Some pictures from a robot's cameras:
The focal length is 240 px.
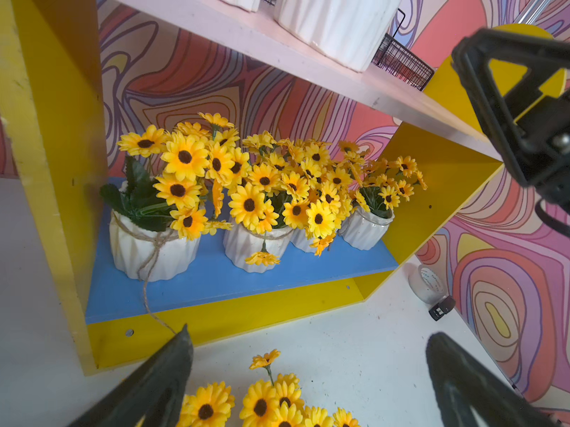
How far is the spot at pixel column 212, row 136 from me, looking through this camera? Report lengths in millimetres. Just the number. 262
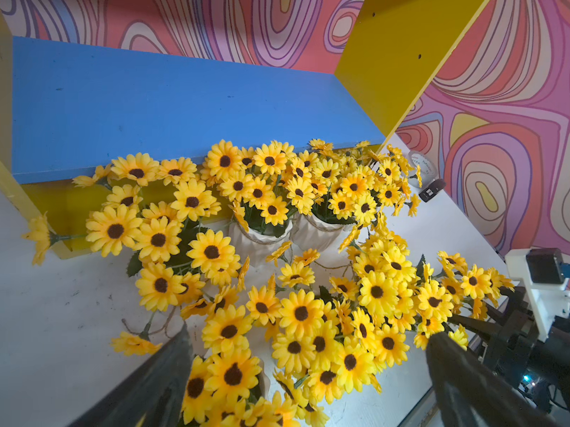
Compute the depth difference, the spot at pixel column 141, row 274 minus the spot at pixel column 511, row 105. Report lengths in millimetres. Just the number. -349
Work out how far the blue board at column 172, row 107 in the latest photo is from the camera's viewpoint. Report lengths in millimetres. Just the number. 313
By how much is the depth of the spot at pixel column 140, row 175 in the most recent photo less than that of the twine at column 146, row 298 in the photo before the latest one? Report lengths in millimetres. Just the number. 50
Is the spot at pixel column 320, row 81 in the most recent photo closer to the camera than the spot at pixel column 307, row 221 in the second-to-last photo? no
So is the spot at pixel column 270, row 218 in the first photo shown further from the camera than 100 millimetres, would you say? yes
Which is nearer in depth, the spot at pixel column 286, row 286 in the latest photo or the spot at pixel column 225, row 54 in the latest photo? spot at pixel column 286, row 286 in the latest photo
